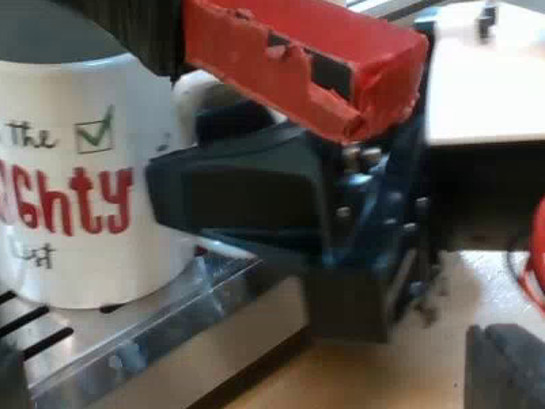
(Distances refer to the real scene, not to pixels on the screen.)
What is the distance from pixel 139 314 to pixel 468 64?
142mm

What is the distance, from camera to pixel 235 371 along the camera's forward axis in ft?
1.019

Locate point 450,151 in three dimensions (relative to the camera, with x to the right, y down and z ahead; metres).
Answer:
(0.045, -0.013, 0.211)

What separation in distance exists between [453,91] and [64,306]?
158 millimetres

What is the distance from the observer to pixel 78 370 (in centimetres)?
26.7

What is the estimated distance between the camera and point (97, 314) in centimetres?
29.0

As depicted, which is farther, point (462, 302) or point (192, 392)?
point (462, 302)

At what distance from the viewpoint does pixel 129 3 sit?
17.1cm

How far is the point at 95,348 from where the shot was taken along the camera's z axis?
0.276 metres

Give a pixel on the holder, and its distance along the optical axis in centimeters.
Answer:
(307, 50), 14.3 centimeters

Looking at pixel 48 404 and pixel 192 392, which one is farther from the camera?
pixel 192 392

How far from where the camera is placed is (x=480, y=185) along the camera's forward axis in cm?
21.5

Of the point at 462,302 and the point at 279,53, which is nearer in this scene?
the point at 279,53

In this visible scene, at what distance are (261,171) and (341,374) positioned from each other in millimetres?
155

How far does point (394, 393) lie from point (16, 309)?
0.501 feet

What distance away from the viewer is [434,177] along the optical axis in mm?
216

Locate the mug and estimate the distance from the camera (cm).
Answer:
(57, 192), 26.4 cm

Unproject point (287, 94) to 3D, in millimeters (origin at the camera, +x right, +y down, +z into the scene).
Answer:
(3, -20, 149)

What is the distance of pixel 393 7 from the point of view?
2.062ft
